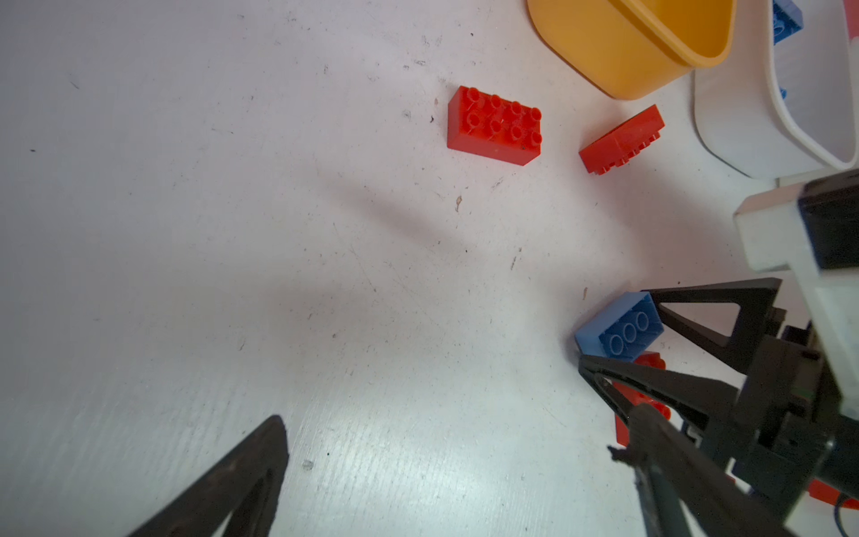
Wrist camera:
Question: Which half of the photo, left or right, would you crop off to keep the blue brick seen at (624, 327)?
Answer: Left.

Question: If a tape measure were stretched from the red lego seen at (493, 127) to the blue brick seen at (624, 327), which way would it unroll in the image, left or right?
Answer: Right.

